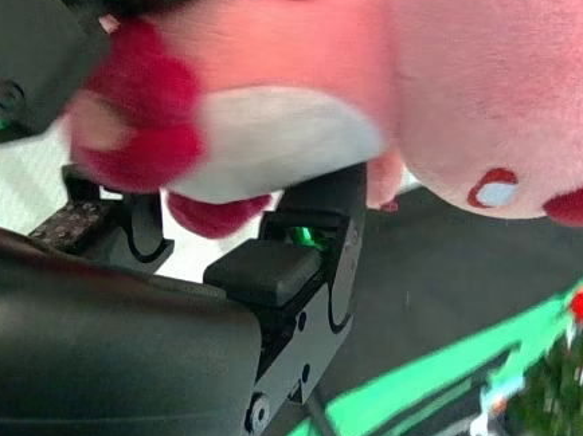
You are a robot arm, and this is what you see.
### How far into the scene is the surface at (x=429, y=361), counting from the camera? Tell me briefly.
The surface at (x=429, y=361) sits about 29.3 inches away.

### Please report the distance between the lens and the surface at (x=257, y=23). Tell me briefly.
It's roughly 3.6 inches from the lens.

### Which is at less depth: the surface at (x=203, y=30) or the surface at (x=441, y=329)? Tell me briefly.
the surface at (x=203, y=30)

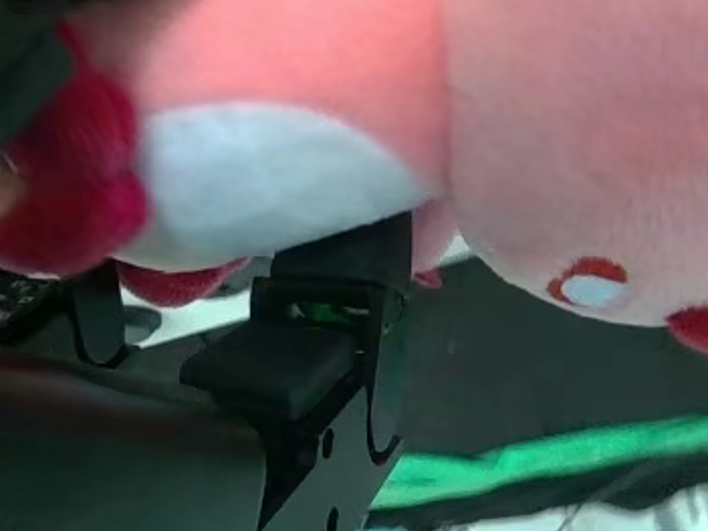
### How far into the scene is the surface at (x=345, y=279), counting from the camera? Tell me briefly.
The surface at (x=345, y=279) sits about 4.8 inches away.

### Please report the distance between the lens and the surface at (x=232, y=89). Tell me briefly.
It's roughly 3.5 inches from the lens.

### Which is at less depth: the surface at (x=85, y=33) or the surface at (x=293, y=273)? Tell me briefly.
the surface at (x=85, y=33)

